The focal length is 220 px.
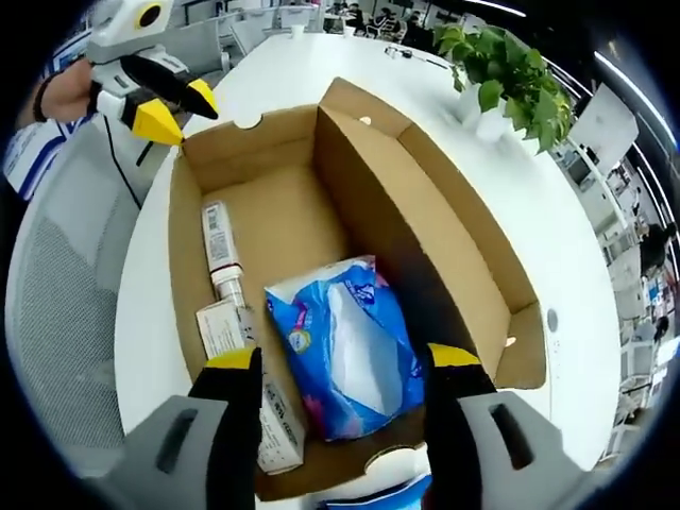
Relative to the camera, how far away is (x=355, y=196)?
19.6 centimetres

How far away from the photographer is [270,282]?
0.198 meters

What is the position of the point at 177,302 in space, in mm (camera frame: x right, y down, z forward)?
(-95, 30, 103)

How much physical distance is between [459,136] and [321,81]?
348 mm

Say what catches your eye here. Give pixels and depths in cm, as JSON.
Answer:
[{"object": "blue tissue pack", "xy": [340, 345], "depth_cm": 13.1}, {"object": "flat white carton", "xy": [222, 329], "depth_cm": 11.8}, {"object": "shoe box", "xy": [421, 219], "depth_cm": 16.0}, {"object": "small white tube", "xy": [221, 247], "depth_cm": 17.8}]

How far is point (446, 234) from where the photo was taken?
0.179 meters

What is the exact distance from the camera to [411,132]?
10.95 inches

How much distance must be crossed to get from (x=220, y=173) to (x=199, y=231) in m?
0.075

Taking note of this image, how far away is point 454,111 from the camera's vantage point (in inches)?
18.04

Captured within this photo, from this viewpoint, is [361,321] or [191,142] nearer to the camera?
[361,321]

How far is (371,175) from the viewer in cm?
16.2

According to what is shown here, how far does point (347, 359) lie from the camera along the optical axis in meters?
0.127

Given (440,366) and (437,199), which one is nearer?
(440,366)

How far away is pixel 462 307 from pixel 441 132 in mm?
399

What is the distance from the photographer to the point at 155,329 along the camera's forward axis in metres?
0.160

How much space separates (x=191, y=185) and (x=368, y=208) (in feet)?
0.582

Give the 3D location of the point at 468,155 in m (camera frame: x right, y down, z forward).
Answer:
(0.246, -0.185, 0.355)

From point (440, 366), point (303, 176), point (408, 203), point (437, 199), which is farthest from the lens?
point (303, 176)
